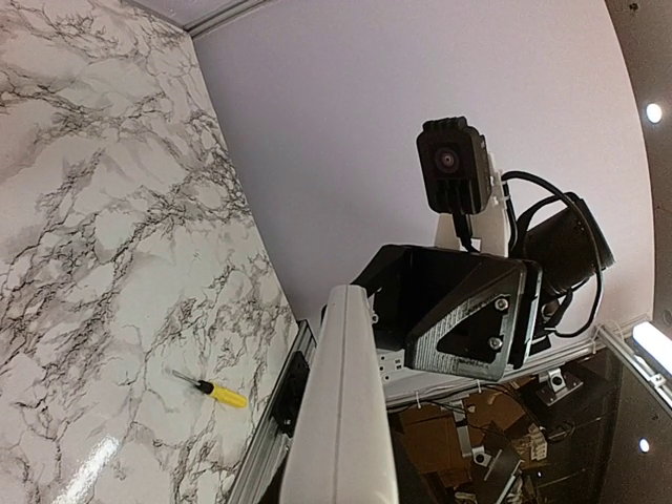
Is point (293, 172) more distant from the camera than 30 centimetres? yes
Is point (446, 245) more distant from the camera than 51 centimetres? no
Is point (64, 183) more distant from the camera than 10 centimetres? yes
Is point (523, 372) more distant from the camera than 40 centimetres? yes
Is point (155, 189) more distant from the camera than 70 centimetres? no
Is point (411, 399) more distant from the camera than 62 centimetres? yes
